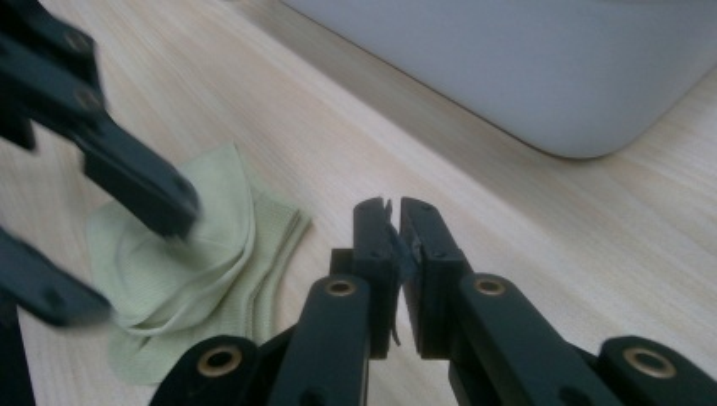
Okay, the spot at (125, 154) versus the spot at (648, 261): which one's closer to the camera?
The nearer one is the spot at (125, 154).
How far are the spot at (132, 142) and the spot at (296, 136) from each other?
Estimated: 10.7 cm.
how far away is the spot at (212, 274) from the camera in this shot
Roughly 16.4 cm.
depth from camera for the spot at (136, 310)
The depth is 16.1 cm.
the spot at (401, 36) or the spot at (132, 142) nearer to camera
The spot at (132, 142) is nearer.
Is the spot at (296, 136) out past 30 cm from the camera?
no
